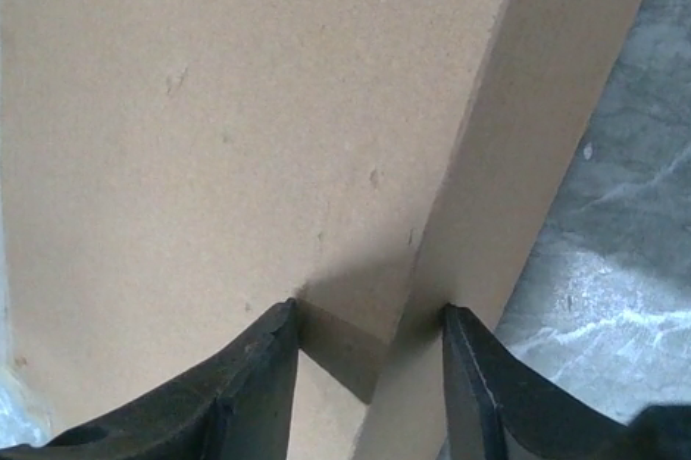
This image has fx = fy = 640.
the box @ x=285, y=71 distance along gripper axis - 2.9 centimetres
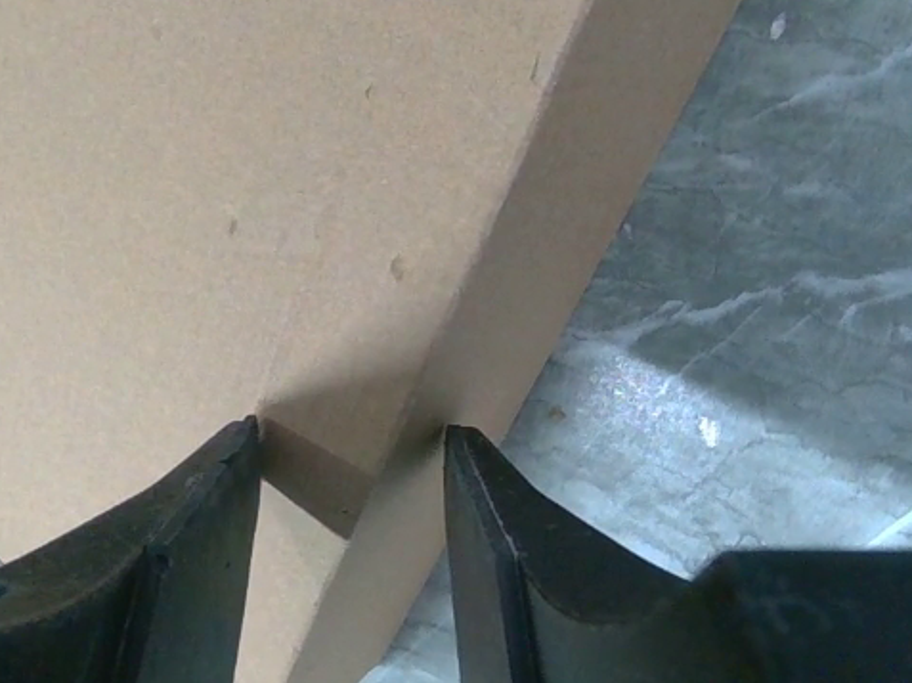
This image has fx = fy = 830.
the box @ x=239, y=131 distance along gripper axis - 2.9 centimetres
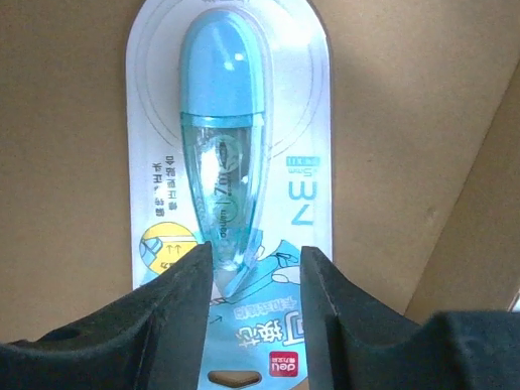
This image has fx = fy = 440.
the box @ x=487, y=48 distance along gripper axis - 5.9 centimetres
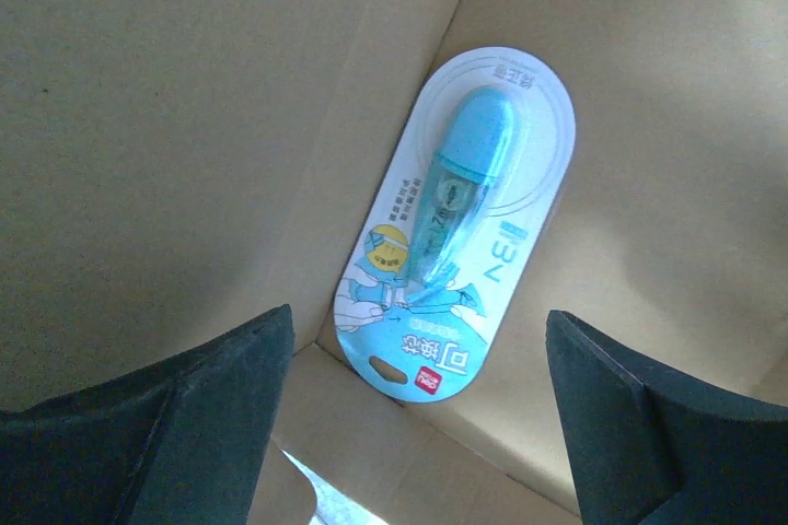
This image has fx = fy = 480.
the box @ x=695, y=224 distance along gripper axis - 4.8 centimetres
